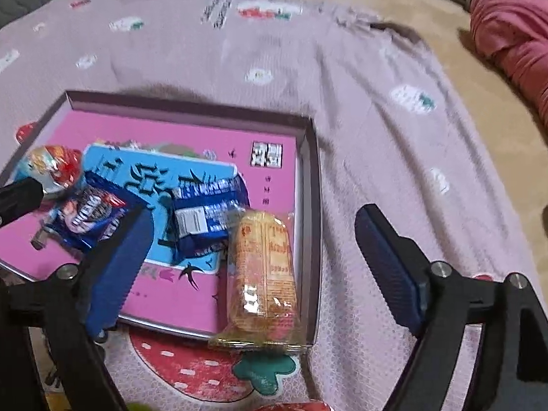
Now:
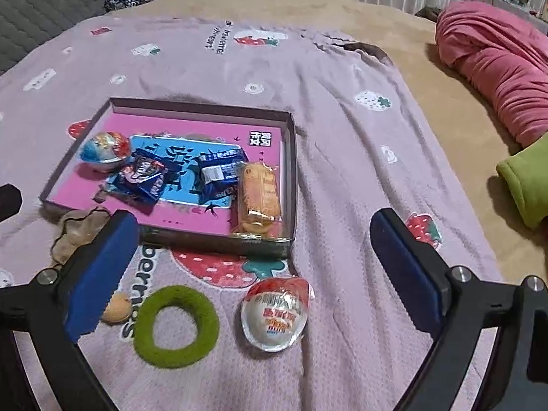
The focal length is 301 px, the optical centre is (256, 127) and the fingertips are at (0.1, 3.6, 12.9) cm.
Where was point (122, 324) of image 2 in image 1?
out of view
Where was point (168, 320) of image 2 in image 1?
out of view
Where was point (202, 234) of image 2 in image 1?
[174, 326]
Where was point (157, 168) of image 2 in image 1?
[109, 208]
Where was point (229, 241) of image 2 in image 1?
[214, 341]
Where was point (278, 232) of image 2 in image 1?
[288, 330]
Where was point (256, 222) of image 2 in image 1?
[256, 323]
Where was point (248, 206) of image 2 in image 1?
[244, 294]
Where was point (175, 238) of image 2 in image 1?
[132, 327]
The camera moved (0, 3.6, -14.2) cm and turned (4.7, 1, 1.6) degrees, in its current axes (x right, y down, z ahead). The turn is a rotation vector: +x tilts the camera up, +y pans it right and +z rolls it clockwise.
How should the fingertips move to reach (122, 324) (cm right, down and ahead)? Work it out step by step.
Same point in image 1: out of view, so can't triangulate
Depth ~ 21.2 cm
Right of the camera ~ -12.3 cm
Down from the camera ~ 18.1 cm
Offset = (right, down, depth) - fingertips = (-12.3, 18.1, 21.2) - (0.1, 3.6, 12.9) = (-12.4, 14.5, 8.3) cm
Between the fingers? no
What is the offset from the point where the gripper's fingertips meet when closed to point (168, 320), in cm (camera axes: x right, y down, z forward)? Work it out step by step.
Same point in image 1: out of view, so can't triangulate
Depth ~ 22.2 cm
Right of the camera ~ -7.9 cm
Down from the camera ~ 17.4 cm
Offset = (right, down, depth) - fingertips = (-7.9, 17.4, 22.2) - (0.1, 3.6, 12.9) = (-8.0, 13.8, 9.3) cm
Between the fingers? no
